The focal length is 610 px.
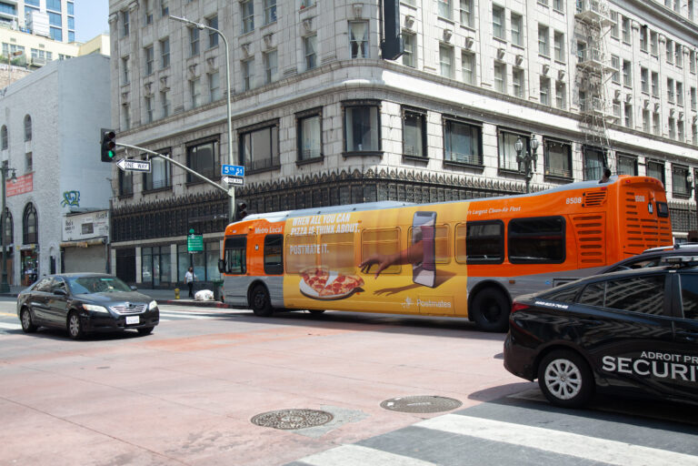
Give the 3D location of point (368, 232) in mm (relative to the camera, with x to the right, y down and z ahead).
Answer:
(541, -13, 16984)

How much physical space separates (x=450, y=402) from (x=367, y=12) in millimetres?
23664

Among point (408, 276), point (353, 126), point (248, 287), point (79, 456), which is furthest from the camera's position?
point (353, 126)

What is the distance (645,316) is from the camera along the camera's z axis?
6.25 meters

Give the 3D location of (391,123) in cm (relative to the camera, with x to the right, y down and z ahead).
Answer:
(191, -495, 2773)

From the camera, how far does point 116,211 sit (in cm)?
4244

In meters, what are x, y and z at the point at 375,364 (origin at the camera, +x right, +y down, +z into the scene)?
(0.44, 2.18, 10.16)

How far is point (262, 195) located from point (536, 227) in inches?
781

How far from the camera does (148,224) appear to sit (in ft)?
130

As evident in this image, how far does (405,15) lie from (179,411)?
25238mm

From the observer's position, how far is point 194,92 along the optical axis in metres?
36.4

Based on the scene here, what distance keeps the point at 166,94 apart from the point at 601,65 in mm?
27414

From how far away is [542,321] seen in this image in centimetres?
696

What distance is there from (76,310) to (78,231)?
114ft

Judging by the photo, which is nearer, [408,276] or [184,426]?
[184,426]

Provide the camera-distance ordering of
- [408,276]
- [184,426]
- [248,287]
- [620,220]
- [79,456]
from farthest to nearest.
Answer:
[248,287], [408,276], [620,220], [184,426], [79,456]

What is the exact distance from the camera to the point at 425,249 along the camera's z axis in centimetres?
1564

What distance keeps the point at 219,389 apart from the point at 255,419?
1.86 metres

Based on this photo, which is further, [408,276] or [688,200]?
[688,200]

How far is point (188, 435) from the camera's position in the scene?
19.9 feet

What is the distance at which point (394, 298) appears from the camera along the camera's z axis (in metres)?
16.2

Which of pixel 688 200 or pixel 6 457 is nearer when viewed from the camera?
pixel 6 457

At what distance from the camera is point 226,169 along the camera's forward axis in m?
24.0
